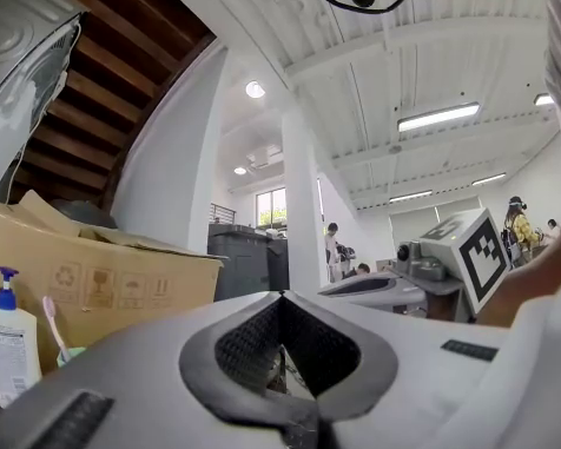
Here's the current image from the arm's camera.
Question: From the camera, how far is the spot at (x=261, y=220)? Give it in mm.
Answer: It's about 3682 mm away.

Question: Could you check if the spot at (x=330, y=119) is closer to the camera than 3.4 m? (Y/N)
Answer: Y.

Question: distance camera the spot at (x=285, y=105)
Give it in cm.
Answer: It's 166 cm away.

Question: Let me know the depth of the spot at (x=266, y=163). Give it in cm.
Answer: It's roughly 308 cm from the lens.

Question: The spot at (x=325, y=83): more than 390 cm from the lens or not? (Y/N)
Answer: N.

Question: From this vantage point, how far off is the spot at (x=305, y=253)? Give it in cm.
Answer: About 135 cm from the camera.

